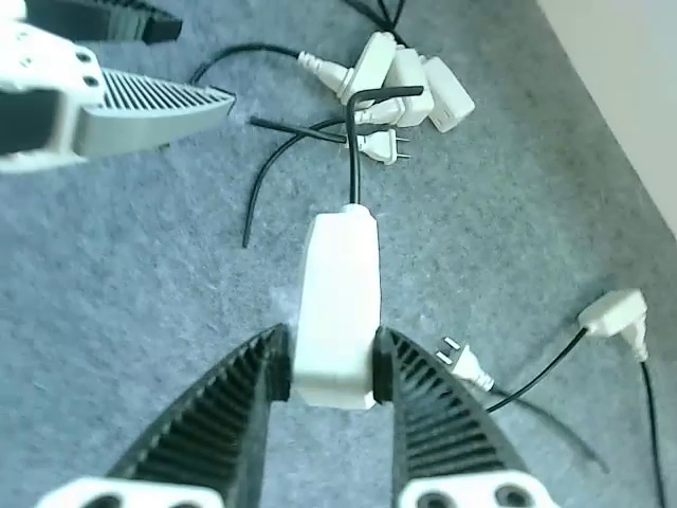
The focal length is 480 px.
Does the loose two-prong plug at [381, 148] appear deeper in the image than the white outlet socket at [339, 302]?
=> yes
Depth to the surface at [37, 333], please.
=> 25.5 cm
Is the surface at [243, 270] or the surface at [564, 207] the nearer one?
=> the surface at [243, 270]
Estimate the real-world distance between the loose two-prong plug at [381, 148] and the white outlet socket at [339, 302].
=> 21.9 cm
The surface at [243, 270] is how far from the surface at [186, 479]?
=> 22.8 cm
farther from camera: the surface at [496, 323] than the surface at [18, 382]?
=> yes
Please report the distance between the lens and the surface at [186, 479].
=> 7.7 cm
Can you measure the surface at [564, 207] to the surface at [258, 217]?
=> 26.3 cm
